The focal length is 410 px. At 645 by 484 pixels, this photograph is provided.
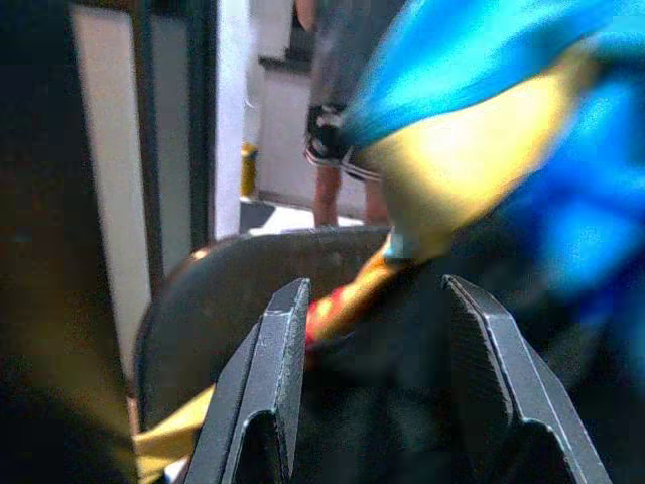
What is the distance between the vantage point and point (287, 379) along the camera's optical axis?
77mm

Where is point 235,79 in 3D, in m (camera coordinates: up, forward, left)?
(0.372, 0.945, 0.211)

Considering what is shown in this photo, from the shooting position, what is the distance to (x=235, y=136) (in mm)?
998

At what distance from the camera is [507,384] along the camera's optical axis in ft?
0.238

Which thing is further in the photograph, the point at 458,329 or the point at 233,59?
the point at 233,59

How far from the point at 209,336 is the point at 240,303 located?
44 mm

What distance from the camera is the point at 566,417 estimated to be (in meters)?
0.068

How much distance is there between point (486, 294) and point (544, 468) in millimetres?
38

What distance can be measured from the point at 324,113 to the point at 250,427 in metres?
1.147

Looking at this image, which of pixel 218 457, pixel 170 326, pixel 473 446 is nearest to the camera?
pixel 218 457

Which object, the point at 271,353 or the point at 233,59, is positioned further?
the point at 233,59

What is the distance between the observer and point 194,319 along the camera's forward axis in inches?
15.64

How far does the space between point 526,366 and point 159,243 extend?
0.842m

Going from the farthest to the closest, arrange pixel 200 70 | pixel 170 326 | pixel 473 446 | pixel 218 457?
pixel 200 70, pixel 170 326, pixel 473 446, pixel 218 457

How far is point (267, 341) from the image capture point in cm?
8.2

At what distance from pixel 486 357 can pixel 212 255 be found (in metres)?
0.356

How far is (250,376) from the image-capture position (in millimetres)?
75

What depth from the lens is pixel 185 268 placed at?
39.5 centimetres

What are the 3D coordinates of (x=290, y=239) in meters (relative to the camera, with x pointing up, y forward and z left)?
(0.002, 0.439, 0.039)

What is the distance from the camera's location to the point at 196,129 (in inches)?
34.50

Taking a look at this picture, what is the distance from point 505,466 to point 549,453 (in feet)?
0.035

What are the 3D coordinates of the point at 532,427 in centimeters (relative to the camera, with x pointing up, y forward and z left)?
(-3.0, 6.7, -3.3)

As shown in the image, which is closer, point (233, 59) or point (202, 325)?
point (202, 325)
